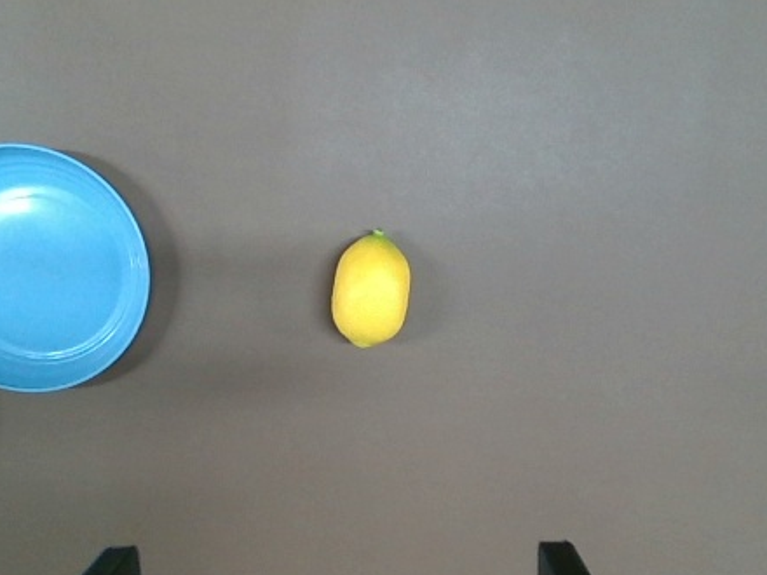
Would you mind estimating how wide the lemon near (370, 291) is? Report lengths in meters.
0.062 m
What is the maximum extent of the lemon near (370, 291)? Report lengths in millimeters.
90 mm
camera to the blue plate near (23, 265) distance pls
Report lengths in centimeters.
55.5 cm
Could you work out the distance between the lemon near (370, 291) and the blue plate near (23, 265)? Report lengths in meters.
0.291 m
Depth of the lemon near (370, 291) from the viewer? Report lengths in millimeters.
519 mm
